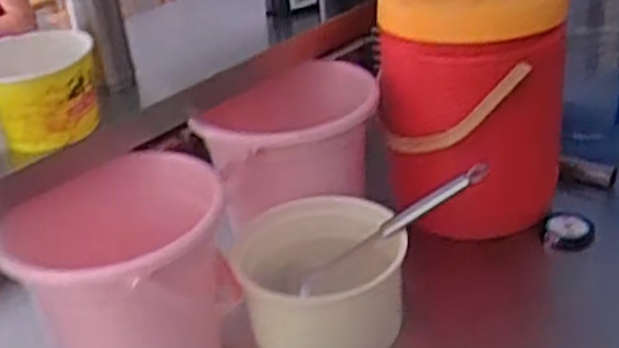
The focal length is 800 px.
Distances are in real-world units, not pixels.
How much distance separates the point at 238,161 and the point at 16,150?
0.272m

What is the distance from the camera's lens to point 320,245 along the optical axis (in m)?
1.079

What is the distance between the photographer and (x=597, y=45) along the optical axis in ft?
4.211

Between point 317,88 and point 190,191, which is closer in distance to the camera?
point 190,191

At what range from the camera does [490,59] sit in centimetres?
104.5

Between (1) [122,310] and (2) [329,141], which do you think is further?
(2) [329,141]

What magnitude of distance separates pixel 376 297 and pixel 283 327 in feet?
0.364

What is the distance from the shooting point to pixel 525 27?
1037 millimetres

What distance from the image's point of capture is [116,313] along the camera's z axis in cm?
80.6

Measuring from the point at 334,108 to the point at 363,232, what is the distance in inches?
9.15

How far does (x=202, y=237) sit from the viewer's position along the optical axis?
32.44 inches

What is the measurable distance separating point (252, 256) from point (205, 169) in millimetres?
140

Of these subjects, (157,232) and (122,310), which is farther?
(157,232)

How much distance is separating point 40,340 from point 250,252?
28.6 cm

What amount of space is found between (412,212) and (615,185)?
21.89 inches

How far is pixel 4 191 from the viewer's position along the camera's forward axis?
85.5cm

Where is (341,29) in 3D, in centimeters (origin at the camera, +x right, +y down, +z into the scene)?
(4.6, -21.3, 119.3)

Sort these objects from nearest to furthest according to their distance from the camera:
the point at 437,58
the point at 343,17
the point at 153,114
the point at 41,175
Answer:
the point at 41,175 < the point at 153,114 < the point at 437,58 < the point at 343,17

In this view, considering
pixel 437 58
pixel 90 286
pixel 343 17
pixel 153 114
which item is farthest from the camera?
pixel 343 17

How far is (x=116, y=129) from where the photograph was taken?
36.55 inches

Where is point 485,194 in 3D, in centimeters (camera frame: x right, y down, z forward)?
(24.4, 2.9, 113.4)

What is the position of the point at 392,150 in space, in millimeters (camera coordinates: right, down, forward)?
(109, -30, 1062)

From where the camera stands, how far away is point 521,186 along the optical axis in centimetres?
117.7
